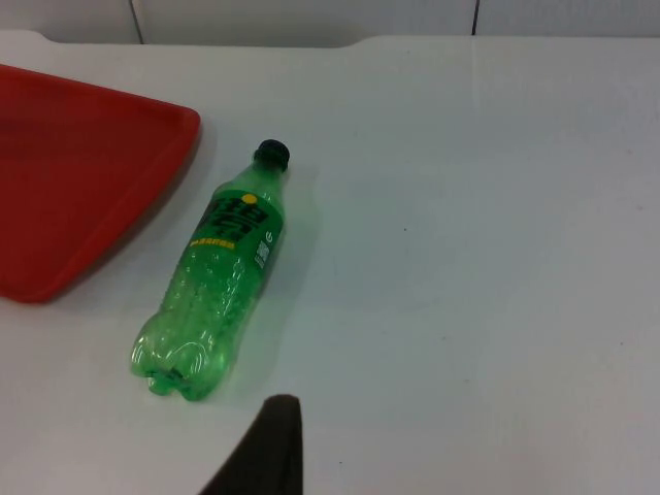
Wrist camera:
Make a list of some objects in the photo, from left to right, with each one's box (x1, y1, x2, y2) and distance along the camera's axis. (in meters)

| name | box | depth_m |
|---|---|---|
| red tray | [0, 65, 200, 302] | 0.598 |
| green plastic bottle | [131, 140, 289, 400] | 0.408 |

